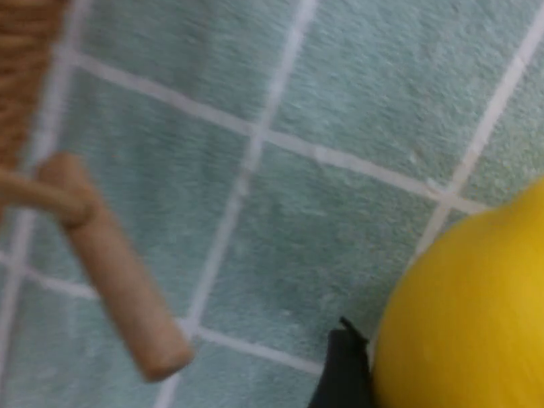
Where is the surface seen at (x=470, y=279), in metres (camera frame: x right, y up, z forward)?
(0.028, -0.011, 0.086)

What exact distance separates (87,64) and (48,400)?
80 mm

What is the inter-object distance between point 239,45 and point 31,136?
0.153ft

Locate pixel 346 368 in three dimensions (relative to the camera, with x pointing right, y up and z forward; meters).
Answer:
(0.012, -0.027, 0.097)

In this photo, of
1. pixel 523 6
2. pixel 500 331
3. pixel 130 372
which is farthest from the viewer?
pixel 130 372

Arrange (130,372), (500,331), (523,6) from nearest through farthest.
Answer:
(500,331), (523,6), (130,372)

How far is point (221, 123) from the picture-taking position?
0.122 meters

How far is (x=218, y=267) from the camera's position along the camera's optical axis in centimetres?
13.1

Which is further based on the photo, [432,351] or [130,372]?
[130,372]

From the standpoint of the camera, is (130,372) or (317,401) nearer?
(317,401)

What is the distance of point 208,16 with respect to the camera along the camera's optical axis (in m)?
0.117

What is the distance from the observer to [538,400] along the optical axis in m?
0.073

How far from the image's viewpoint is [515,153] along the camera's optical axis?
114 millimetres

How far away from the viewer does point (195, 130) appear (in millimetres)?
123

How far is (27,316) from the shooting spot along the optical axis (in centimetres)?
14.0

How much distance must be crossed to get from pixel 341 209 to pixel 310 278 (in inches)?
0.66

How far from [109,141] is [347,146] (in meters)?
0.049

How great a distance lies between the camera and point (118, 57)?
4.79 inches

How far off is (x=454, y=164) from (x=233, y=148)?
0.044m

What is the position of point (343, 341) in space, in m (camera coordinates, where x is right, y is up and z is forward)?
(0.013, -0.024, 0.107)

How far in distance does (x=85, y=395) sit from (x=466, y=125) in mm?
106

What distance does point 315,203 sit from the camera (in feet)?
0.404

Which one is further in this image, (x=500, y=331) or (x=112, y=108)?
(x=112, y=108)
